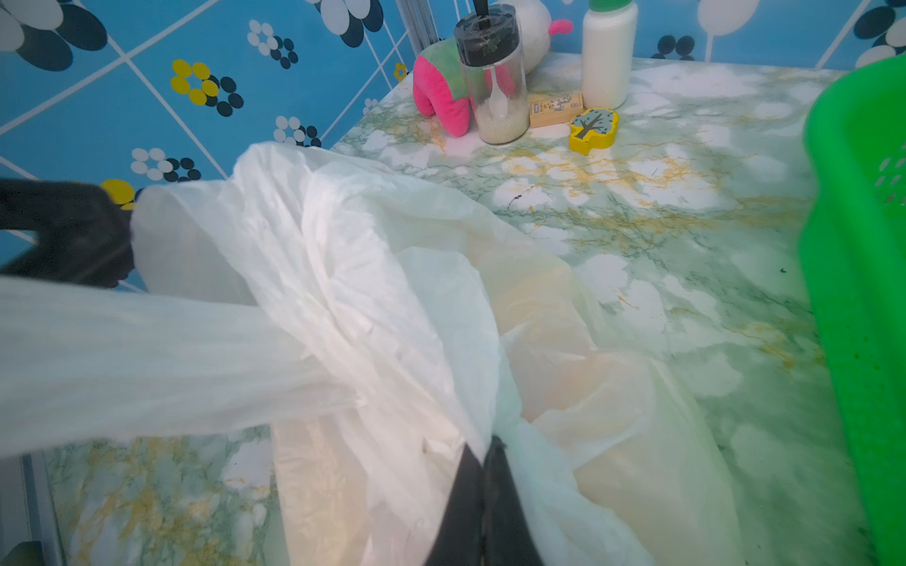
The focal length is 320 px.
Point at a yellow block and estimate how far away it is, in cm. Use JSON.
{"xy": [592, 126], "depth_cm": 33.4}
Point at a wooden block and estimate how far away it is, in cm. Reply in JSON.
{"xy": [549, 111], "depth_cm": 36.9}
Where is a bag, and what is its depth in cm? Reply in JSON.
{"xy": [262, 240], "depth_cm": 10.9}
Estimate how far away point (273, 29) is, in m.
0.440
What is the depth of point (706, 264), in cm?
24.2
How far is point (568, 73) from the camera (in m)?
0.428
